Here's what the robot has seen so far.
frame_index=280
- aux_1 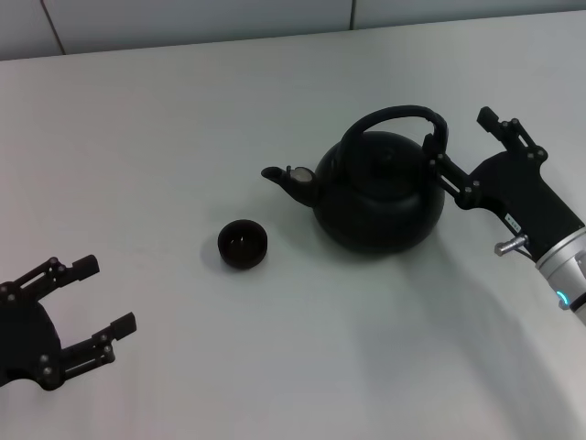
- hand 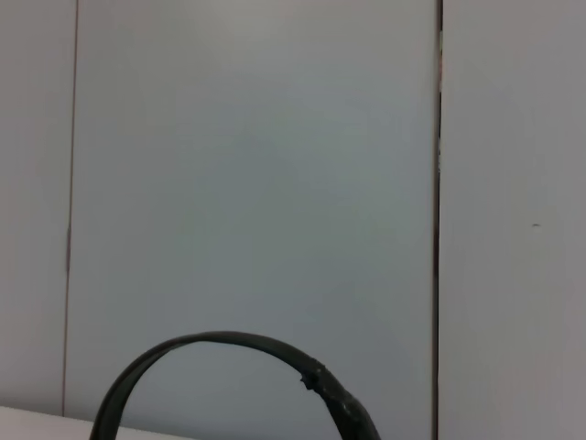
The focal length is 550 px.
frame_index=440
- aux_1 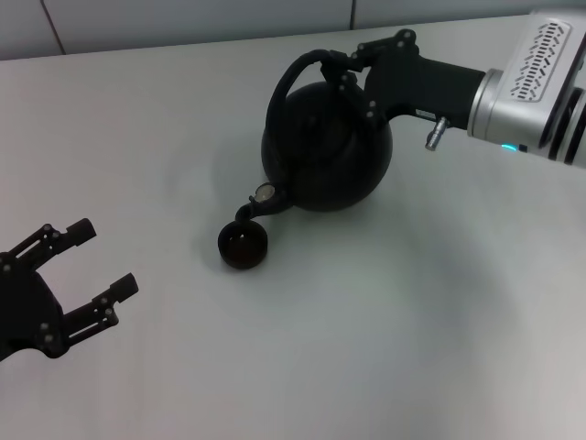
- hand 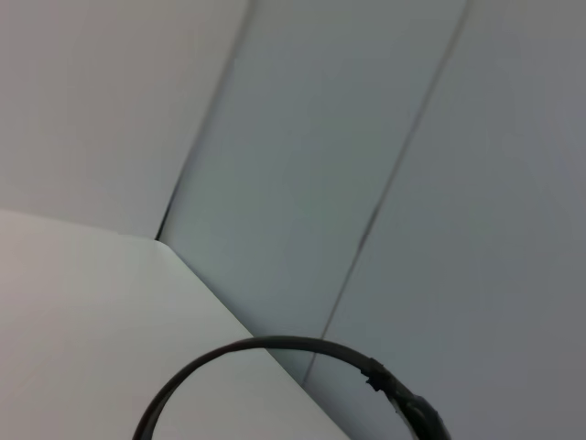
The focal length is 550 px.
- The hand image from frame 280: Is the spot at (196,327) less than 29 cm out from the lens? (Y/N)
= N.
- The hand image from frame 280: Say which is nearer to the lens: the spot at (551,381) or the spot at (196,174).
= spot at (551,381)
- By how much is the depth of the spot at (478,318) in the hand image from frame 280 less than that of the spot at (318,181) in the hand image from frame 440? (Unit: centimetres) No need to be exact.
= 19
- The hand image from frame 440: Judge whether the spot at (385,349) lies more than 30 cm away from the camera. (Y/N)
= Y.
